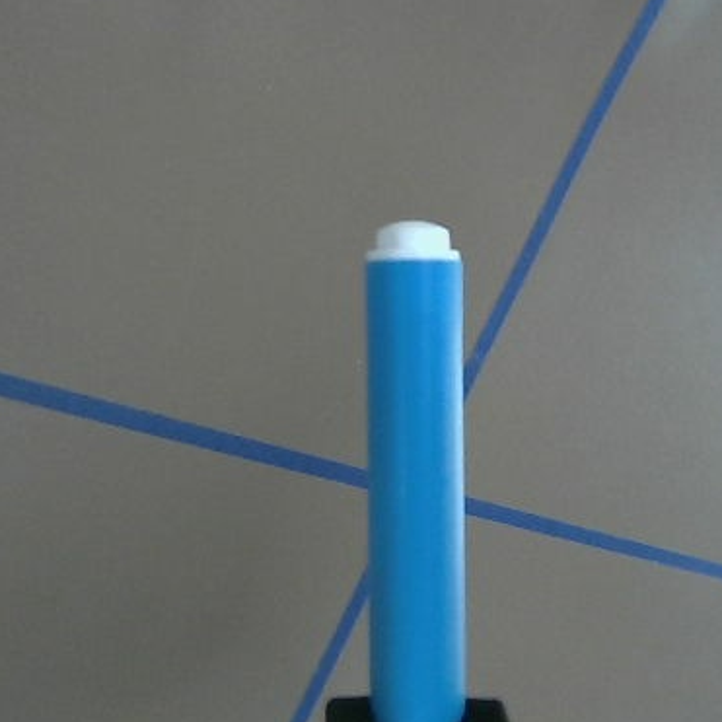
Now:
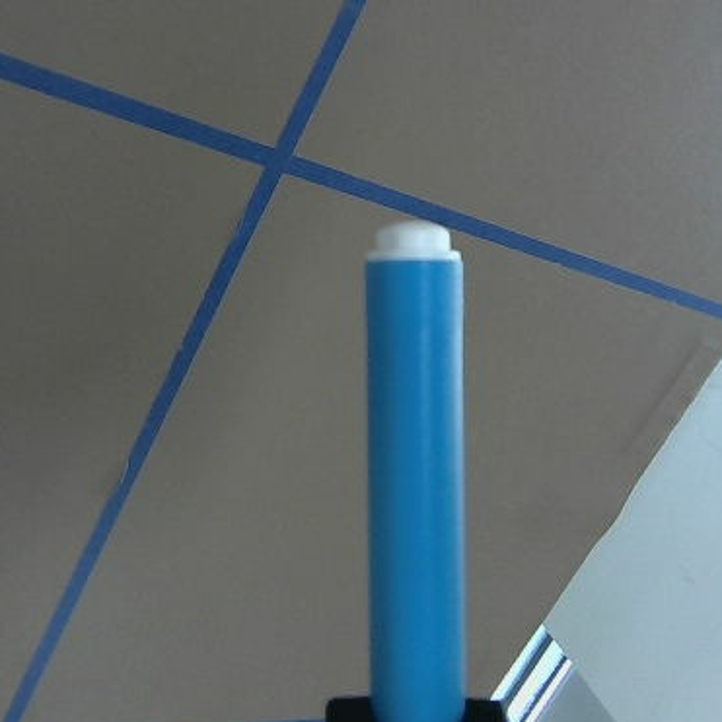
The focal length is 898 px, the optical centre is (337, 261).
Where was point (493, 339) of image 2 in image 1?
[598, 638]
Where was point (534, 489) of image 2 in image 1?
out of view
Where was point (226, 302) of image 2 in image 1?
[362, 625]
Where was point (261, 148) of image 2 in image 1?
hidden
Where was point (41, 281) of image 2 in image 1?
[204, 620]
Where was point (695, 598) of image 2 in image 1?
out of view
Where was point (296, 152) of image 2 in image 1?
hidden
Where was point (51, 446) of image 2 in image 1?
out of view
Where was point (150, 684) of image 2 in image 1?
out of view
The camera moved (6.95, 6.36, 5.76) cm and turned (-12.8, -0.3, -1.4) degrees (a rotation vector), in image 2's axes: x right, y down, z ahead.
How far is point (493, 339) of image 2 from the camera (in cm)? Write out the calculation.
Same point in image 1: (598, 638)
Lens distortion: small
Corrected for the turn = (598, 638) rotated by (12.8, 0.3, 1.4) degrees = (580, 425)
Shift in x = 580 - 493 = 87 px
Pixels from centre = 580 - 337 = 243 px
Depth = (focal length * move right - pixels from centre * move ahead) / shift = (898 * 6.95 - 243 * 5.76) / 87 = (6241.1 - 1399.68) / 87 = 4841.42 / 87 = 55.6 cm
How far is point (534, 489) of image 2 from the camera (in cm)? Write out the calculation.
Same point in image 1: out of view, so can't triangulate
Depth by eye ~ 65.4 cm
